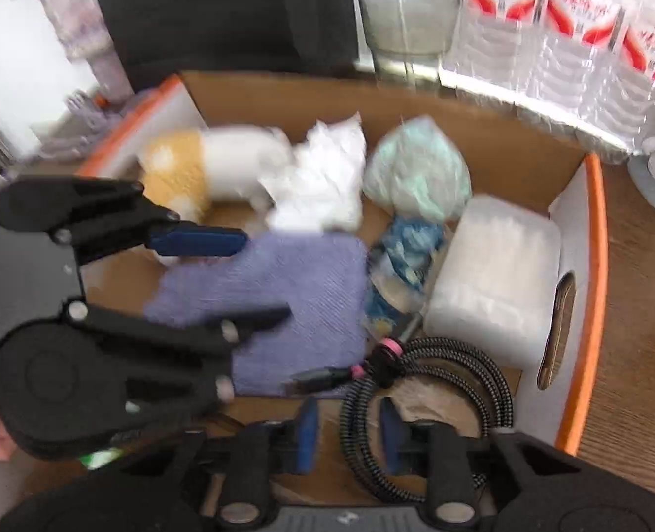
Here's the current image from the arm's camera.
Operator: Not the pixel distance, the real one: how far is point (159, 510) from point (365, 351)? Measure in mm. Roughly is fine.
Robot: 162
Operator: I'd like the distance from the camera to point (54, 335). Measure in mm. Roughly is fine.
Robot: 96
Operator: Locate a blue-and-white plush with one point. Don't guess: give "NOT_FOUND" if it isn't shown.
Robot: NOT_FOUND
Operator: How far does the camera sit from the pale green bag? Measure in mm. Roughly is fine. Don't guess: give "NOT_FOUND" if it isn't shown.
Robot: 205
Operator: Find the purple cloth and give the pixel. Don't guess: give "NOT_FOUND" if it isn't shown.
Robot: (309, 288)
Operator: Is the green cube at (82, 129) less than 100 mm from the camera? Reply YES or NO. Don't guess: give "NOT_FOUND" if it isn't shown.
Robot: NOT_FOUND
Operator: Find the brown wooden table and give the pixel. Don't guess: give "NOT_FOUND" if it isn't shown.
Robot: (653, 407)
